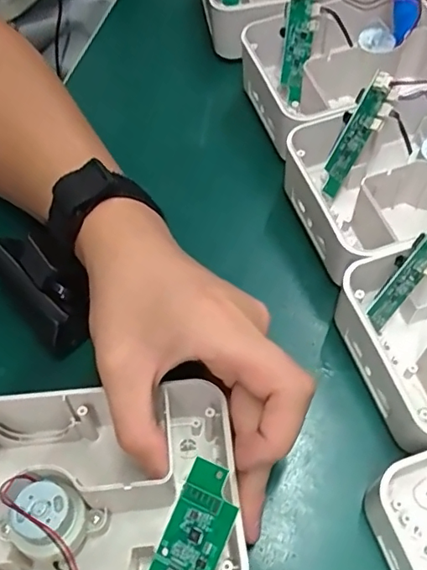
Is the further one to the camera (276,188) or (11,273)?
(276,188)

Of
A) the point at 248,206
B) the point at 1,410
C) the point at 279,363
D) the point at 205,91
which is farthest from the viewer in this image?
the point at 205,91

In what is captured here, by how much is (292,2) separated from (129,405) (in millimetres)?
282

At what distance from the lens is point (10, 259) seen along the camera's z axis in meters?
0.292

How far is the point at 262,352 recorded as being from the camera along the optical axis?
0.682 ft

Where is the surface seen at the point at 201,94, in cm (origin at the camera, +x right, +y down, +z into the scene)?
(-0.9, -14.7, 42.5)

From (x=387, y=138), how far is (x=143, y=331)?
223 millimetres

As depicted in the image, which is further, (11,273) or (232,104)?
(232,104)

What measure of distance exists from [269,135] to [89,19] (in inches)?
15.60

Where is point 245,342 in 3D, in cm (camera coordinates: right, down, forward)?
(1.3, 2.4, 21.0)

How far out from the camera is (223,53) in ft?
1.343

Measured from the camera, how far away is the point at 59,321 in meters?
0.276

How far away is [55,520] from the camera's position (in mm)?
210

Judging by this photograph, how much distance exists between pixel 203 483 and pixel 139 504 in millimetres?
78

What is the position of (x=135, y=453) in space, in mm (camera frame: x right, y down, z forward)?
(-34, 75, 227)

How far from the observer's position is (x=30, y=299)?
0.290 metres

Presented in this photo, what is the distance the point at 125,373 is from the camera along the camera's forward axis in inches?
8.90

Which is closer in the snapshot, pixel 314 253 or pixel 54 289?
pixel 54 289

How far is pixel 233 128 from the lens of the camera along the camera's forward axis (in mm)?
394

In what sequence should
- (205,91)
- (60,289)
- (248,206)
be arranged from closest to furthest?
(60,289)
(248,206)
(205,91)

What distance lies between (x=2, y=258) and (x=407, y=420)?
0.229 m

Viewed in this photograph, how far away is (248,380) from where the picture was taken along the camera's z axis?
8.16 inches

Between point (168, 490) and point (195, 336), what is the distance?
0.282ft
